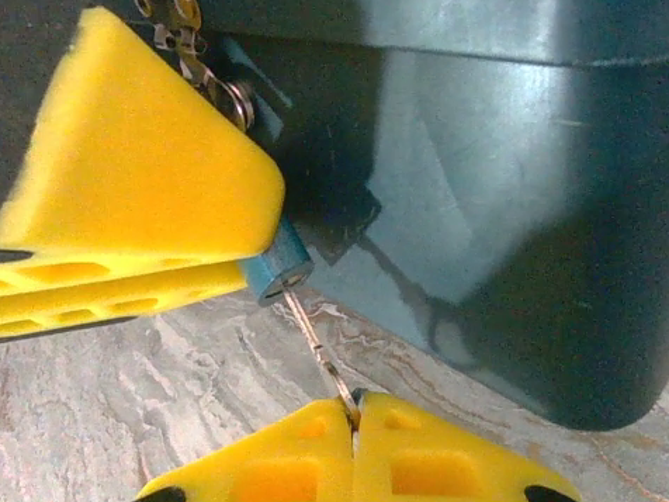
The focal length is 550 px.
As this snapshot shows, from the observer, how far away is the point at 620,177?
60 millimetres

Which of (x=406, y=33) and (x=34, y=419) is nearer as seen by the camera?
(x=406, y=33)

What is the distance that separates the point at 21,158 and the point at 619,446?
14.0 cm

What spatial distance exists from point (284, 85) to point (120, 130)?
0.031 m

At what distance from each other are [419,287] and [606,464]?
78mm

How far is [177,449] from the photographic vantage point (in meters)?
0.194

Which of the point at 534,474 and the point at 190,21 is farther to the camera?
the point at 190,21

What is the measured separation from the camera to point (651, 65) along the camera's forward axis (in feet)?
0.169

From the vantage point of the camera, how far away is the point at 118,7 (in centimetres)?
11.5

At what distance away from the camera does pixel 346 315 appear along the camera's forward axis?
0.618ft

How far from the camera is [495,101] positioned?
2.52 inches

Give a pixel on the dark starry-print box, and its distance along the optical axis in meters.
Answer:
(529, 163), 0.065 meters

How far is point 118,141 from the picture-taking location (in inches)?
2.87

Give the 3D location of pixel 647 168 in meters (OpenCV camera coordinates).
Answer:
(0.035, -0.009, 0.059)

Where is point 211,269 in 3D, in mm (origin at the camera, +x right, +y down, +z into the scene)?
(-23, 3, 105)

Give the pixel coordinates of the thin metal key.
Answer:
(315,346)

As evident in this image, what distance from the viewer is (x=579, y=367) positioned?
0.080 metres

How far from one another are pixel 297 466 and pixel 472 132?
49 mm

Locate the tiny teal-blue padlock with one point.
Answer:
(276, 272)

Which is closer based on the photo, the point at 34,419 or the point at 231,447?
the point at 231,447
